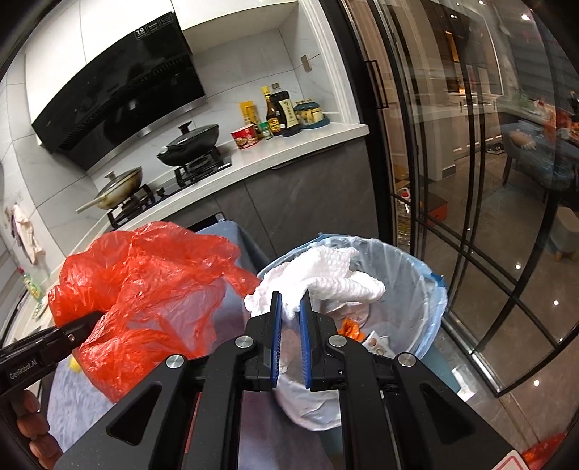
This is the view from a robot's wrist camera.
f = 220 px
> Give the depth of the spot at (x=414, y=214) relative to the camera. Tell me briefly.
Looks like 778 mm.
> Give the depth of the spot at (x=196, y=88) relative to the camera. Tell me briefly.
Looks like 908 mm.
> Give the depth of the spot at (x=458, y=354) relative to the camera. Tell me briefly.
Looks like 687 mm.
> Give the depth of the spot at (x=465, y=330) relative to the camera. Tell me briefly.
Looks like 690 mm.
> Give the depth of the spot at (x=401, y=87) relative to the camera. Tell me briefly.
Looks like 502 mm.
> Give the depth of the spot at (x=328, y=319) relative to the camera. Tell me briefly.
Looks like 101 mm.
